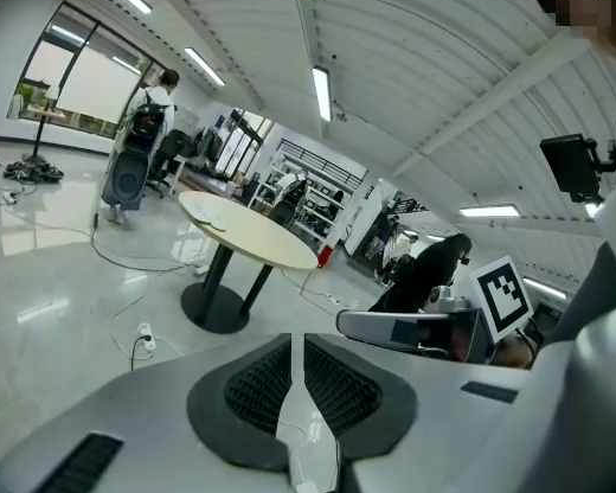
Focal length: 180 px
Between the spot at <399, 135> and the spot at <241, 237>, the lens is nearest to the spot at <241, 237>.
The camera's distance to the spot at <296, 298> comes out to 2.17 m.
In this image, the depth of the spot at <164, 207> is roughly 2.24 m.
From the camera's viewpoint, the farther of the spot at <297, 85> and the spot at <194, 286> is the spot at <297, 85>.
